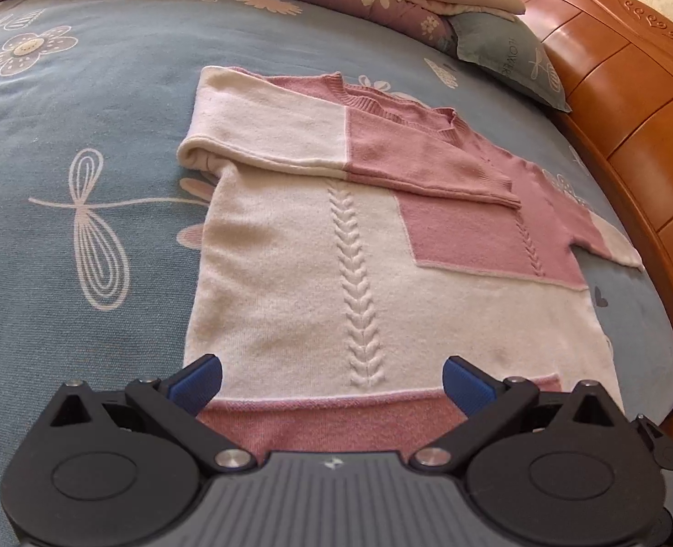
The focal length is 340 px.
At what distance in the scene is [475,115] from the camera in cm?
52.5

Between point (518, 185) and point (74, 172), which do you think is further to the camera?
point (518, 185)

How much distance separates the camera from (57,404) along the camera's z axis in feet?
0.212

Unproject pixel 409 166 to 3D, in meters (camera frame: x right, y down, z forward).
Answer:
(0.072, -0.105, 0.319)

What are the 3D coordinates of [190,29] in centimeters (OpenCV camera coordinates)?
(-20.5, -34.5, 35.7)

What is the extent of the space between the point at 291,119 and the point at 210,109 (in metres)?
0.079

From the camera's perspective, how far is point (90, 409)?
0.217ft

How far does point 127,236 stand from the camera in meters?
0.182

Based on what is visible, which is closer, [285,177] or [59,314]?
[59,314]

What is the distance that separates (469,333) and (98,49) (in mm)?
508

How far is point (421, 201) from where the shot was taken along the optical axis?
0.996ft

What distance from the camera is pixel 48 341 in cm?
13.1

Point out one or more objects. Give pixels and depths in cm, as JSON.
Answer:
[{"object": "blue bedsheet", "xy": [63, 243], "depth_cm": 16.0}]

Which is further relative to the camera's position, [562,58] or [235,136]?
[562,58]

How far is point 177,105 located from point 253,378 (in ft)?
0.823

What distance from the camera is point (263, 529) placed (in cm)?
4.1

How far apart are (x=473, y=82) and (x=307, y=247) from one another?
28.54 inches

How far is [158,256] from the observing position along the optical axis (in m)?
0.184
